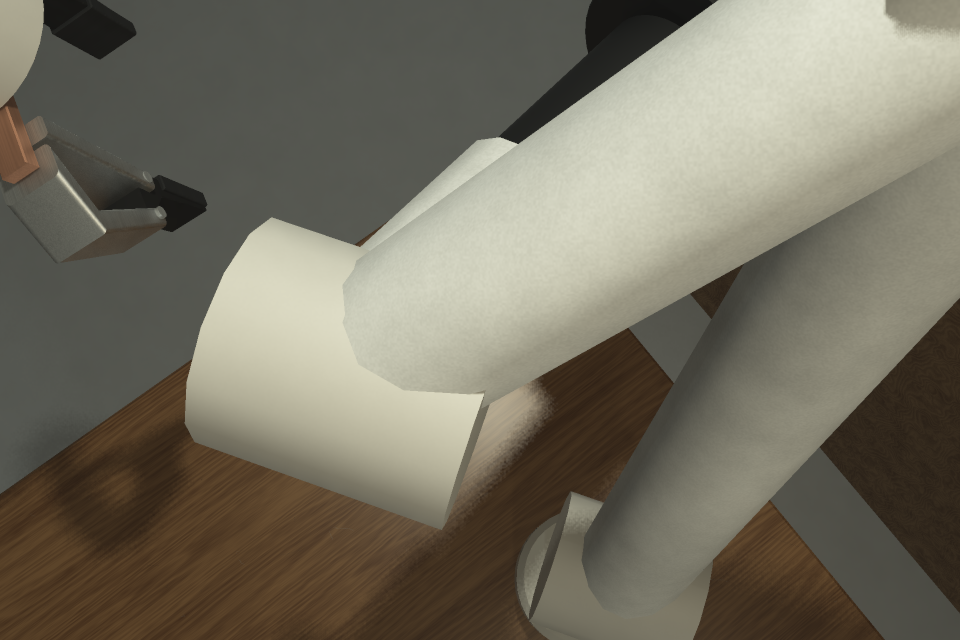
How much further from the camera does the spot at pixel (327, 40) appear to be than the spot at pixel (221, 389), in centimetres?
=> 132.4 centimeters
At what distance from the camera does the spot at pixel (260, 455) appear, in centimetres?
=> 24.2 centimeters
The spot at pixel (645, 330) farther than the spot at pixel (530, 572) by, in centimetres?
=> 86.8 centimeters
does the spot at pixel (662, 413) exceed 66 centimeters in distance from the camera
Answer yes or no.
=> no
please estimate depth for the spot at pixel (633, 338)
In centimetres, please.
=> 64.9 centimeters
How far is the spot at pixel (260, 455) located from the spot at pixel (327, 40), in centimetres?
=> 140.5 centimeters
